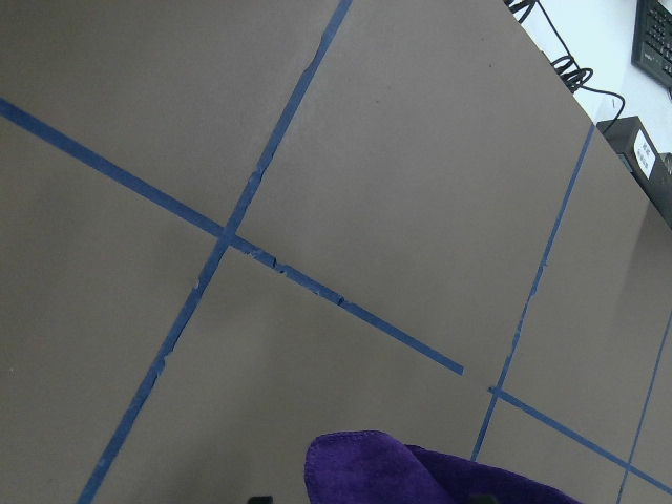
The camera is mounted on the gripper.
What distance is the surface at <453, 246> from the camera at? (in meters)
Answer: about 0.539 m
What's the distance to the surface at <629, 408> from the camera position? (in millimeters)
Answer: about 798 mm
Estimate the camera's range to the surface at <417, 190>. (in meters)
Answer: about 0.505 m
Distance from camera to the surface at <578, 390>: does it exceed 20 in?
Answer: yes
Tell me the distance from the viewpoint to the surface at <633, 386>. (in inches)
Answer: about 31.6 in
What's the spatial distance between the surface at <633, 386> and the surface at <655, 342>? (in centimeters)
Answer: about 9.8 cm
